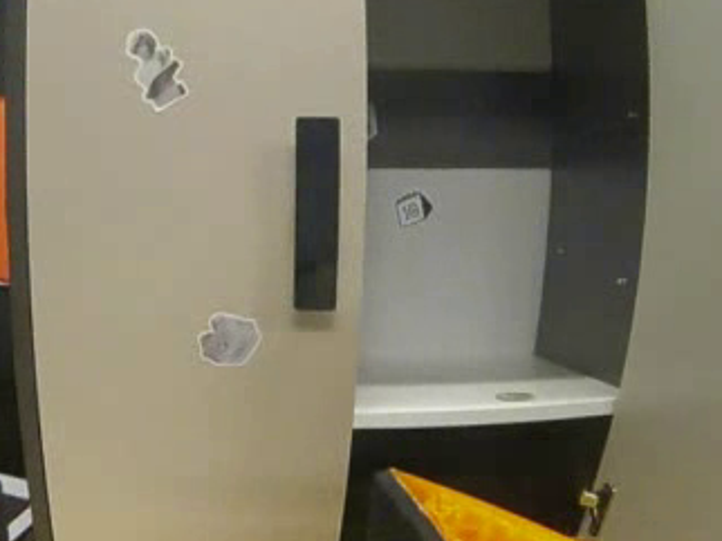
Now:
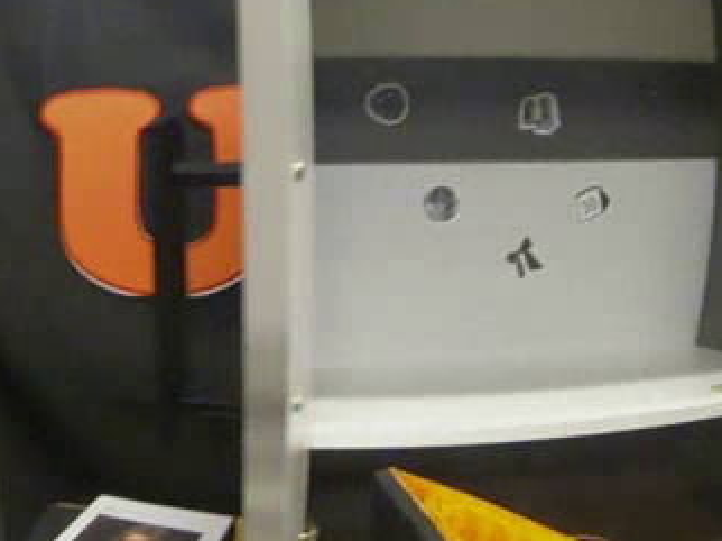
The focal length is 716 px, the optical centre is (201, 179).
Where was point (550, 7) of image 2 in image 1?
[373, 20]
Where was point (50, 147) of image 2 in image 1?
out of view
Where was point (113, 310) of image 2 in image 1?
out of view
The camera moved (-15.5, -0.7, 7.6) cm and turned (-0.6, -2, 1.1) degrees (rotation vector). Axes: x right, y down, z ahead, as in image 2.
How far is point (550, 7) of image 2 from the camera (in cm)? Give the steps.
In image 1: (373, 20)
Lens distortion: too large to triangulate
Estimated depth ≈ 67.0 cm
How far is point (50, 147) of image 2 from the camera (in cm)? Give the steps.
In image 1: out of view, so can't triangulate
Estimated depth ≈ 90.5 cm
